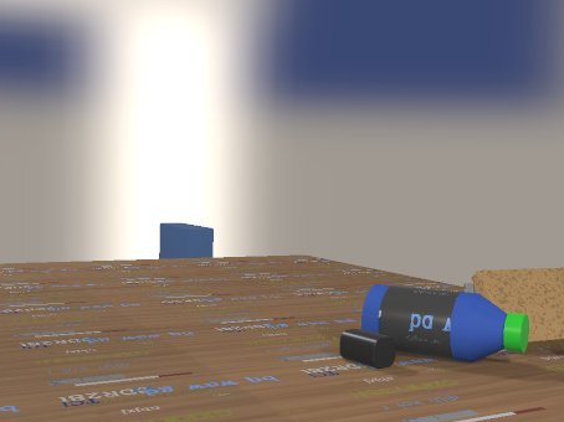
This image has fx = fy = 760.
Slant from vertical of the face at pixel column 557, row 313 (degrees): 42 degrees
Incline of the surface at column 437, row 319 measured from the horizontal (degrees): 73 degrees
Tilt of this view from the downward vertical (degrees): 88 degrees
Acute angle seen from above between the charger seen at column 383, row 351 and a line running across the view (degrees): 54 degrees
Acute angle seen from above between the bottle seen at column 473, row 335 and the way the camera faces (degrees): 60 degrees
